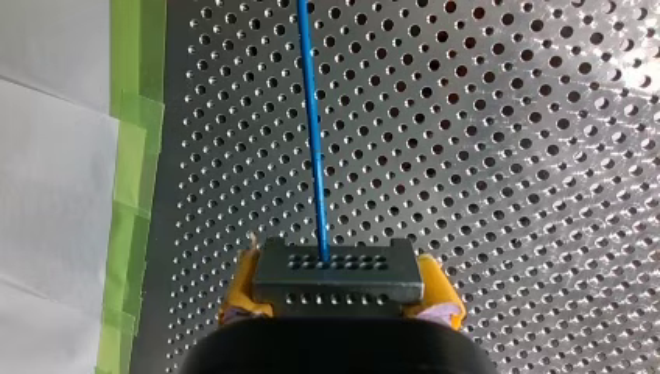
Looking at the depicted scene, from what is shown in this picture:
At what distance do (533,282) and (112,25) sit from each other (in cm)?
40.7

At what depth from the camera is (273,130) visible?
39.0 centimetres

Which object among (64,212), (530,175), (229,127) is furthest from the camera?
(64,212)

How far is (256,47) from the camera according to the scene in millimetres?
371

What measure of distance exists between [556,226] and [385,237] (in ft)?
0.443

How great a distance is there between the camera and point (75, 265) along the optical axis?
1.628ft

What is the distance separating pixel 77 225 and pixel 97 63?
0.170 meters

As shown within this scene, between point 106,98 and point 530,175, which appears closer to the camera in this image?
point 530,175

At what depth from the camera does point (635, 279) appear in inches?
14.57

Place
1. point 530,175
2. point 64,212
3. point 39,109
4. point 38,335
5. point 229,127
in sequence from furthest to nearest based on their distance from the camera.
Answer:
point 38,335 → point 64,212 → point 39,109 → point 229,127 → point 530,175

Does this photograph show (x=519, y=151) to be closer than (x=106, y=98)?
Yes

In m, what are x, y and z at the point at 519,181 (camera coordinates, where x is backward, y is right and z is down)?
(-0.362, 0.144, -0.014)

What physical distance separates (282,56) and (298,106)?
40 millimetres

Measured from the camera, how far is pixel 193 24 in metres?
0.373

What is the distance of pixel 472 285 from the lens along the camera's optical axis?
0.402m

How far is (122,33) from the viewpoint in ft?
1.274

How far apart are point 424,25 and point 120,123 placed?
0.273m

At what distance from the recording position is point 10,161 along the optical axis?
470 millimetres

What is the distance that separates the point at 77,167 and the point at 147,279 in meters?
0.128

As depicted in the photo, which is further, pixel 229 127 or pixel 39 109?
pixel 39 109

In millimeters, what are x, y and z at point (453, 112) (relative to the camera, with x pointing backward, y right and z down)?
(-354, 92, -66)

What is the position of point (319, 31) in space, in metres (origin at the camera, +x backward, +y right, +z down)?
(-0.354, -0.009, -0.127)

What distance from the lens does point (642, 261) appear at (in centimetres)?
36.4
